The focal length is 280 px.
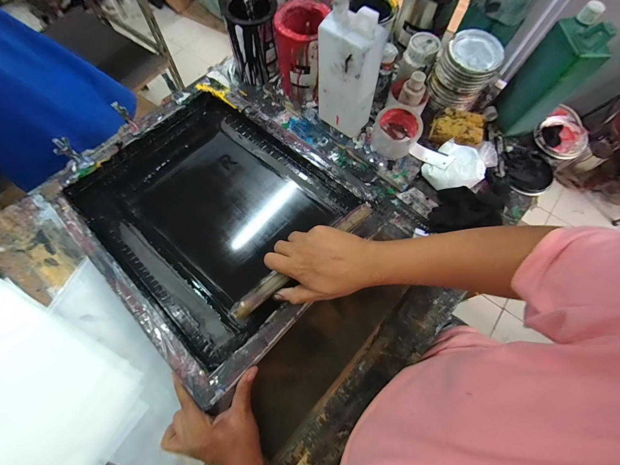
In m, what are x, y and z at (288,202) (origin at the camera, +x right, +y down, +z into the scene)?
(-0.040, -0.054, 0.516)

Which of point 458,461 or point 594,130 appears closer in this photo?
point 458,461

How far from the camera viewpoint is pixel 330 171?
0.500m

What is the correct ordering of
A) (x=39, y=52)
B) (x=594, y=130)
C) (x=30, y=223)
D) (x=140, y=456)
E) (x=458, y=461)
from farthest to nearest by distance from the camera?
(x=594, y=130) → (x=39, y=52) → (x=30, y=223) → (x=140, y=456) → (x=458, y=461)

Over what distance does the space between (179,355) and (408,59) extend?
68.0cm

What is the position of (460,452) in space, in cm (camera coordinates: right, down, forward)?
(12.4, 18.2, 23.0)

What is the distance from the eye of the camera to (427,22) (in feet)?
1.888

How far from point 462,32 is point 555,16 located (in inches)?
48.11

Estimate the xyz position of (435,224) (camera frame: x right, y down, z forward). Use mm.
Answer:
(239, -14, 534)

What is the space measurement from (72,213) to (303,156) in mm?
428

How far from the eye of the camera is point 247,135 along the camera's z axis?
0.595 metres

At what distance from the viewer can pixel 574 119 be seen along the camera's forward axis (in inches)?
24.02

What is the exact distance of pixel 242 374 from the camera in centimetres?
37.6

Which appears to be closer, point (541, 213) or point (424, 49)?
point (424, 49)

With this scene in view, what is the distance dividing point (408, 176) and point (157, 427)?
23.88 inches

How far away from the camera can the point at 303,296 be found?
1.179 ft

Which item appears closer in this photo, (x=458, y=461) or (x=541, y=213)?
(x=458, y=461)

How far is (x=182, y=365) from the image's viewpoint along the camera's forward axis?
381mm

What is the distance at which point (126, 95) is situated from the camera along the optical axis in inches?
30.76

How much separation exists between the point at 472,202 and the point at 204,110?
0.595 m

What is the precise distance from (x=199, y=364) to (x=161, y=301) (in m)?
0.129

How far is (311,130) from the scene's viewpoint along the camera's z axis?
0.620 metres

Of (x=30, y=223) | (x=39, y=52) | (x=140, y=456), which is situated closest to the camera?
(x=140, y=456)
